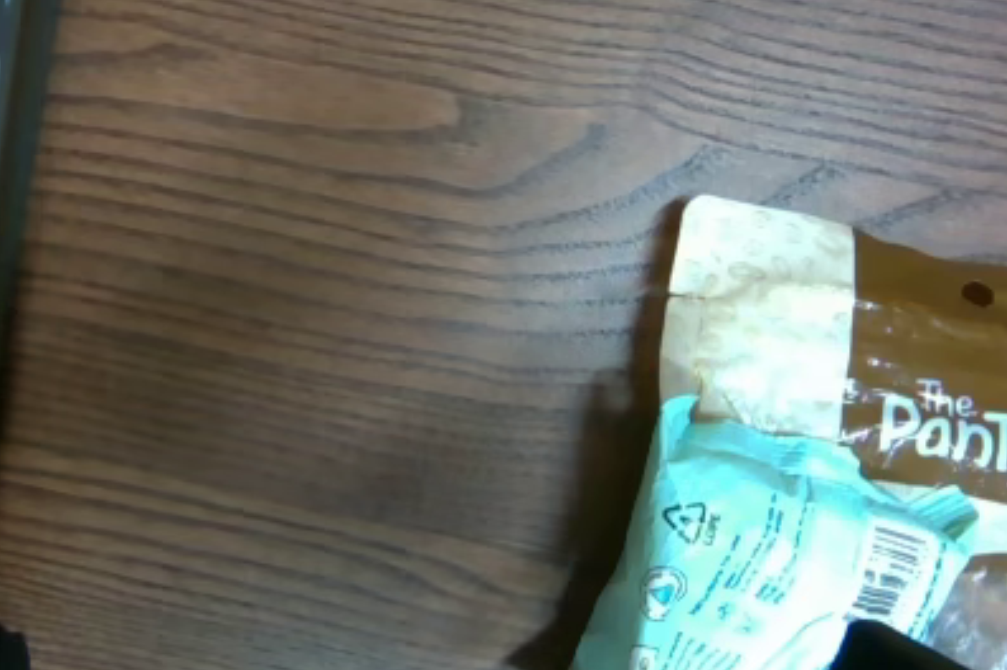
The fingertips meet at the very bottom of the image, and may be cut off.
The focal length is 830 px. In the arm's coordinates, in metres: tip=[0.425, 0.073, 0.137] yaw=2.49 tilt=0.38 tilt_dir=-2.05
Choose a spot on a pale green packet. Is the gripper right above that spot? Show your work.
Pale green packet: pixel (774, 554)
Where the gripper would land: (438, 445)
Offset right in the image ≈ 0.076 m
Offset up in the image ≈ -0.014 m
Image right, in the arm's axes = (cos(yaw), sin(yaw)) = (cos(2.49), sin(2.49)) = (-0.795, 0.606)
Image up, in the arm's axes = (-sin(yaw), cos(yaw)) = (-0.606, -0.795)
Move = offset right × image right + offset up × image up = 0.076 × (-0.795, 0.606) + (-0.014) × (-0.606, -0.795) = (-0.052, 0.057) m
New position = tip + move = (0.425, 0.073) + (-0.052, 0.057) = (0.373, 0.130) m
Distance to move = √((-0.052)² + 0.057²) = 0.077 m
Lined up (within 0.02 m)? 0.077 ≥ 0.02, so no
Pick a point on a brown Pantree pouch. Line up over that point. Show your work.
Brown Pantree pouch: pixel (1005, 381)
Where the gripper would land: (438, 445)
Offset right in the image ≈ 0.136 m
Offset up in the image ≈ 0.023 m
Image right, in the arm's axes = (cos(yaw), sin(yaw)) = (cos(2.49), sin(2.49)) = (-0.795, 0.606)
Image up, in the arm's axes = (-sin(yaw), cos(yaw)) = (-0.606, -0.795)
Move = offset right × image right + offset up × image up = 0.136 × (-0.795, 0.606) + 0.023 × (-0.606, -0.795) = (-0.122, 0.064) m
New position = tip + move = (0.425, 0.073) + (-0.122, 0.064) = (0.303, 0.137) m
Distance to move = √((-0.122)² + 0.064²) = 0.138 m
Lined up already (within 0.02 m)? 0.138 ≥ 0.02, so no
